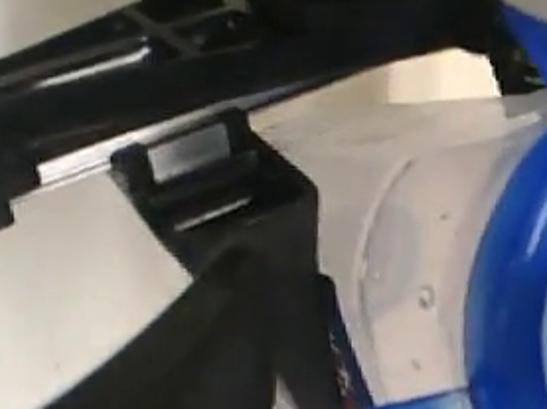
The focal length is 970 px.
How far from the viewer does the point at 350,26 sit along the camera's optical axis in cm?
13.5

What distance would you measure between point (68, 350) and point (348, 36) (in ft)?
0.502

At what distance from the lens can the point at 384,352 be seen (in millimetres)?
132

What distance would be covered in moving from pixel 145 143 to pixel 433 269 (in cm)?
4.3

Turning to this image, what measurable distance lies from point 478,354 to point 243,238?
0.035m

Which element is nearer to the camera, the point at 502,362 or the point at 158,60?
the point at 502,362

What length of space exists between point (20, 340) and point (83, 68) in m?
0.135

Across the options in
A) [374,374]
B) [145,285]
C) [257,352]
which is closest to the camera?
[257,352]

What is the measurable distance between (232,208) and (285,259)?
1.0cm

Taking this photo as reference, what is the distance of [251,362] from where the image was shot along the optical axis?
4.29 inches

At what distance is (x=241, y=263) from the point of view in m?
0.110

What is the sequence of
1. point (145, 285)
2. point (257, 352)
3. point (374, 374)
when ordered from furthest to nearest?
point (145, 285) > point (374, 374) > point (257, 352)

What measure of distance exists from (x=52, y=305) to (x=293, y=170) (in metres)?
0.137

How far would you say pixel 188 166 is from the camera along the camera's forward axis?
13.8 cm

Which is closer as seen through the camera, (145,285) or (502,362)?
(502,362)

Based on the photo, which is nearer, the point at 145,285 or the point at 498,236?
the point at 498,236

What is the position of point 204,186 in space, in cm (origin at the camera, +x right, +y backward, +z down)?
(-0.9, -13.8, -0.3)

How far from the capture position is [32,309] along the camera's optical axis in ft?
0.844

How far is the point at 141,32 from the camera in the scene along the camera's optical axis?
144 mm

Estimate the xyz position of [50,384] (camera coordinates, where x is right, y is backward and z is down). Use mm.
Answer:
(-55, -261, 44)

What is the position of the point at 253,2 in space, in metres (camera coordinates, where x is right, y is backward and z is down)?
(-0.003, -0.143, -0.030)

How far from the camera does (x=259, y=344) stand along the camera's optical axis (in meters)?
0.112

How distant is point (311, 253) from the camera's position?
0.135 metres
